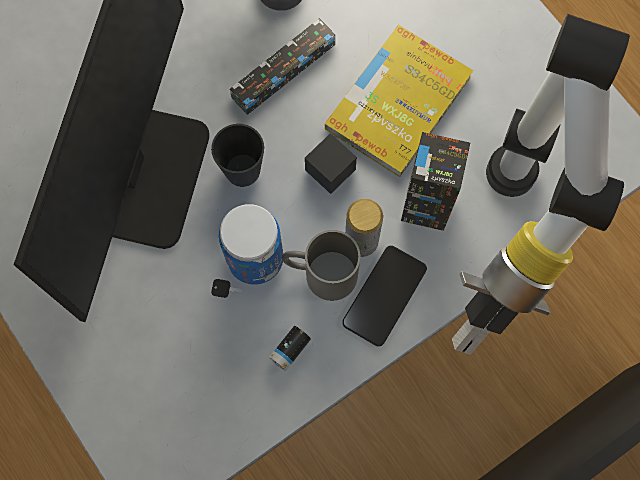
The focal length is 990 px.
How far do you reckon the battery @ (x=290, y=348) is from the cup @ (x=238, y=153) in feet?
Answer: About 1.1 ft.
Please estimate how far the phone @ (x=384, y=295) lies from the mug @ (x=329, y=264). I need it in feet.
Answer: About 0.3 ft.
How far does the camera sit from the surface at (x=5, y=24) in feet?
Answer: About 5.4 ft.
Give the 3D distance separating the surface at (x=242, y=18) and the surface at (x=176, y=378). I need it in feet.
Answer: About 2.0 ft.
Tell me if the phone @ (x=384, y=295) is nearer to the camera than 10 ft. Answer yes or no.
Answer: Yes.
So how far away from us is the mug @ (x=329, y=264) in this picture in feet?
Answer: About 5.0 ft.
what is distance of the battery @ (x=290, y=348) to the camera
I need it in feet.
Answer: About 4.8 ft.
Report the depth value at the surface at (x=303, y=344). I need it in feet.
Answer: About 4.8 ft.
